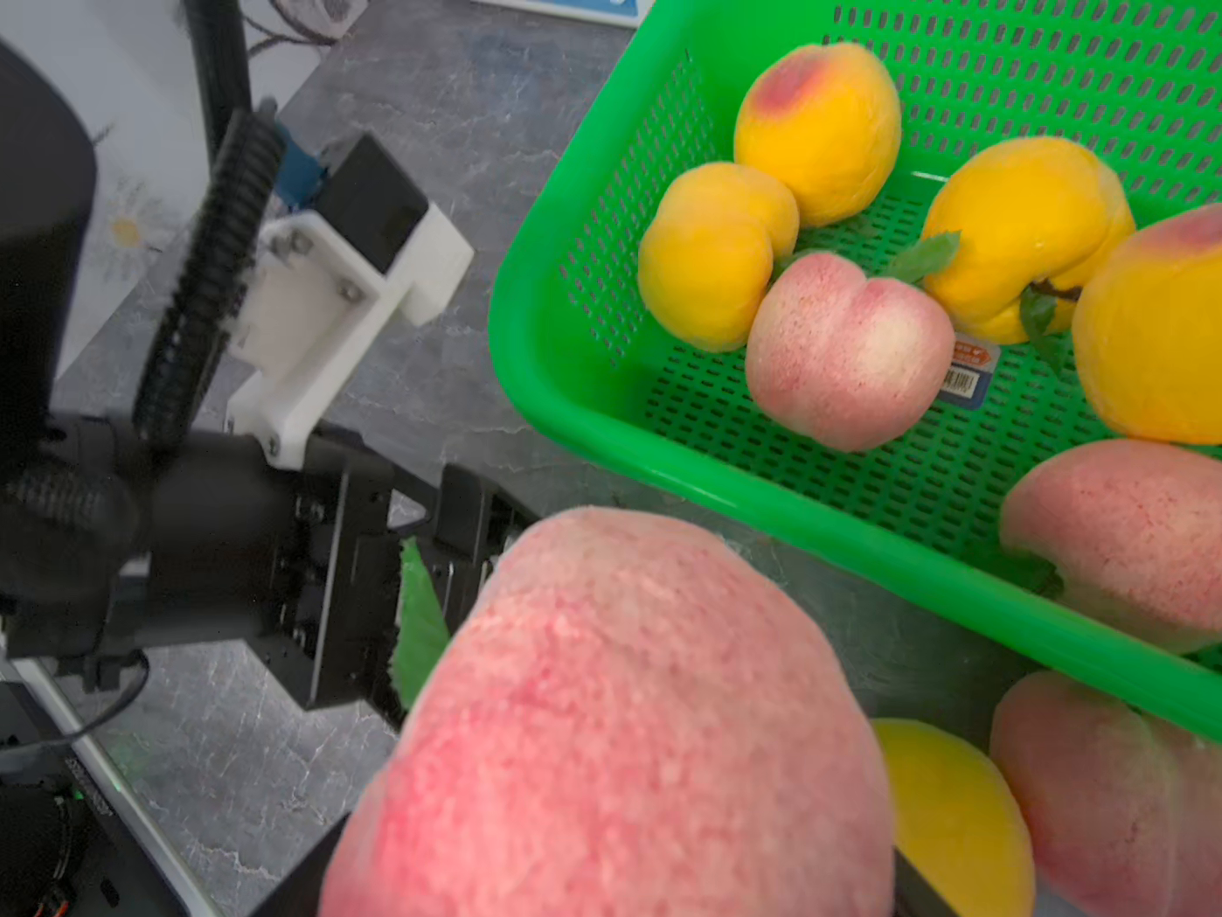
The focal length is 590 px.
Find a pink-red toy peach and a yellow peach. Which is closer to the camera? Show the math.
Pink-red toy peach: pixel (853, 340), depth ≈ 22.6 cm
Yellow peach: pixel (818, 133), depth ≈ 26.9 cm
Compare the depths: 22.6 < 26.9
Closer to the camera: pink-red toy peach
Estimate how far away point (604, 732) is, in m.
0.07
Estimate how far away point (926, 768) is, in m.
0.19
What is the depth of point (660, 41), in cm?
27.3
